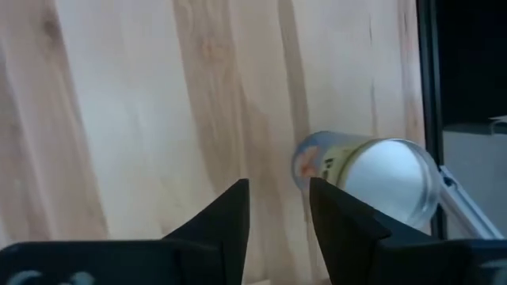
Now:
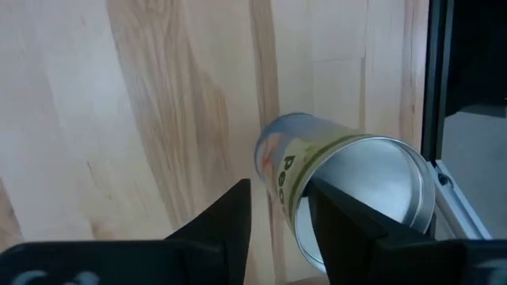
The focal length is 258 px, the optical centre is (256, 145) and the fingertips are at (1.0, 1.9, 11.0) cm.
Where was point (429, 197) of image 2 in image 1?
[435, 191]
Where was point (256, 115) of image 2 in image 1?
[291, 134]
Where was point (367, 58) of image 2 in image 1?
[375, 85]
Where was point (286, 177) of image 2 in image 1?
[329, 175]
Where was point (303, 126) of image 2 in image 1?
[335, 138]
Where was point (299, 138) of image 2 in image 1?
[334, 145]
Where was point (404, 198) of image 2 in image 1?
[416, 194]
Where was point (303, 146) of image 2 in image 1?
[340, 149]
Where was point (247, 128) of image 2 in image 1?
[285, 146]
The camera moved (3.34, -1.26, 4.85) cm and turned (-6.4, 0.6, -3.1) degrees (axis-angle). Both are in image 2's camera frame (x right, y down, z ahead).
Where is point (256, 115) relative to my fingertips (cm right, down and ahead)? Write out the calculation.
Match in image 1: (291, 134)
Lens distortion: small
With the camera's turn undone = (291, 134) rotated by (6.4, -0.6, 3.1) degrees = (290, 107)
Shift in x = 290 - 256 = 34 px
Pixels from centre = 290 - 256 = 34 px
Depth = (focal length · move right - pixels from centre · move ahead) / shift = (258 · 3.34 - 34 · 4.85) / 34 = (861.72 - 164.9) / 34 = 696.82 / 34 = 20.5 cm
Right of the camera = (x - centre x) · depth / focal length = (256 - 256) · 20.5 / 258 = 0.0 cm
Down from the camera = (y - centre y) · depth / focal length = (115 - 145) · 20.5 / 258 = -2.4 cm
From the fingertips = (right, down, depth) - fingertips = (0.0, -2.4, 20.5) - (1.0, 1.9, 11.0) = (-1.0, -4.3, 9.5) cm
Is that point where the fingertips would close? no
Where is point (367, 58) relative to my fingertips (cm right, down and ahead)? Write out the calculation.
Match in image 1: (375, 85)
Lens distortion: small, but the point shifts too little to triangulate reliably
Depth by eye ≈ 20.7 cm
Right of the camera ≈ 9.0 cm
Down from the camera ≈ -7.1 cm
From the fingertips = (right, down, depth) - fingertips = (9.0, -7.1, 20.7) - (1.0, 1.9, 11.0) = (8.0, -9.0, 9.7) cm
Is that point where the fingertips would close? no
